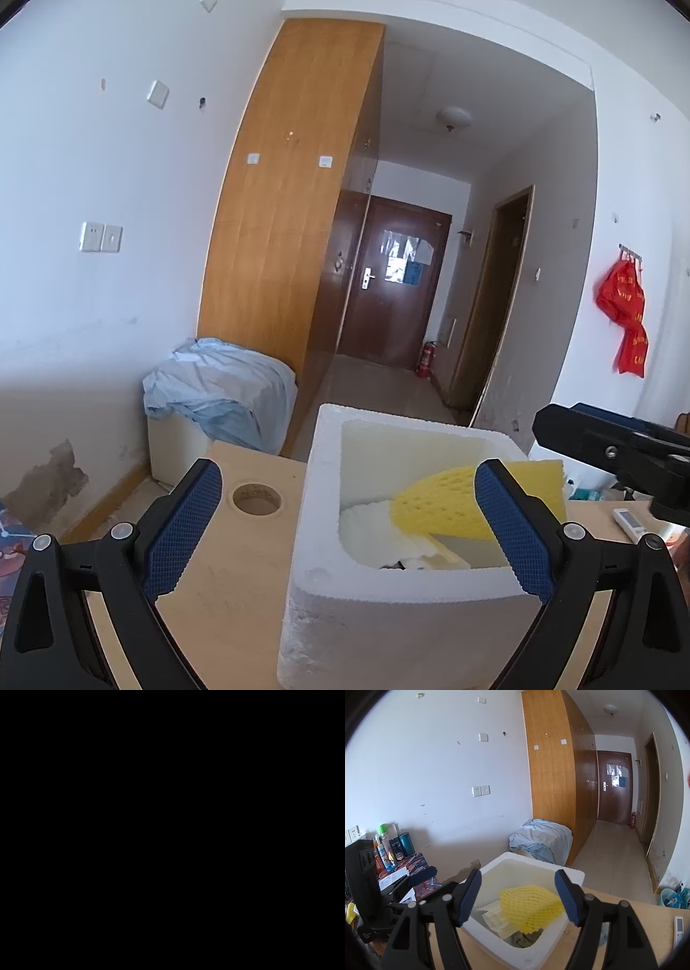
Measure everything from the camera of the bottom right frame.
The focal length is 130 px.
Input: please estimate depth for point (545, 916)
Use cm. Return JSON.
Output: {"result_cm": 12.4}
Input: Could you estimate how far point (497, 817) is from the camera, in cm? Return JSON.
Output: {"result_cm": 130.0}
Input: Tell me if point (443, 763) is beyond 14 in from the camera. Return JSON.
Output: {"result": true}
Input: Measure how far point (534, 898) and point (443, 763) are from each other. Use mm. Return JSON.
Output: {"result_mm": 1046}
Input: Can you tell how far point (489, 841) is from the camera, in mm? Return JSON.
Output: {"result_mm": 1271}
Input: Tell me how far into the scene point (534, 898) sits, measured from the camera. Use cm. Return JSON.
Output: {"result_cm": 14.2}
